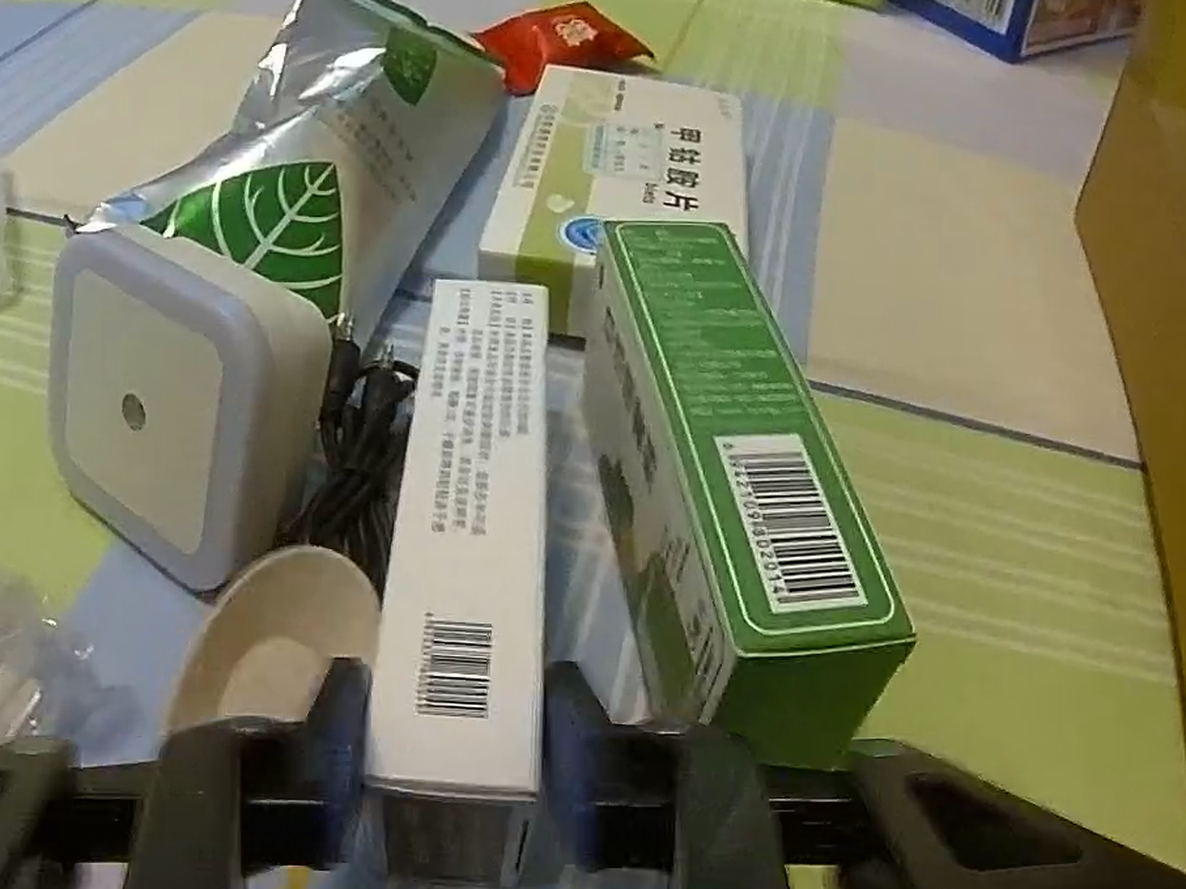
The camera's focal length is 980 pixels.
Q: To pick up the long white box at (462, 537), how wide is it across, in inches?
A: 0.9 in
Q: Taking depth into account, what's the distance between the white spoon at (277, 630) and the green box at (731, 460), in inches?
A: 3.3 in
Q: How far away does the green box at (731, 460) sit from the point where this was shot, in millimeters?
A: 160 mm
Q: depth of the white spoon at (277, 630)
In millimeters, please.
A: 170 mm
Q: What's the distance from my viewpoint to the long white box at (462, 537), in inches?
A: 6.1 in
